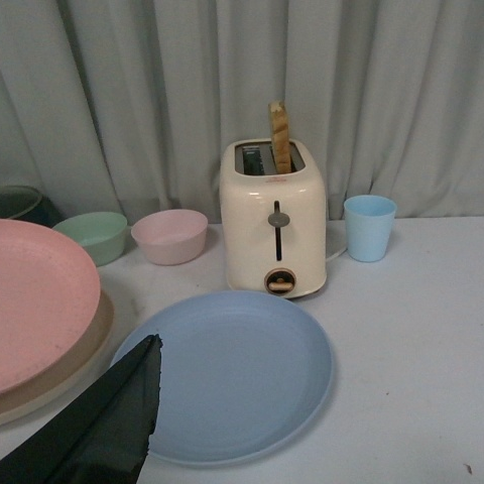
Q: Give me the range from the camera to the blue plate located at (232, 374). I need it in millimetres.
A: 424 millimeters
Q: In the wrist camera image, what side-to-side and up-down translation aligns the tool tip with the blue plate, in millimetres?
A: left by 56 millimeters; down by 260 millimeters
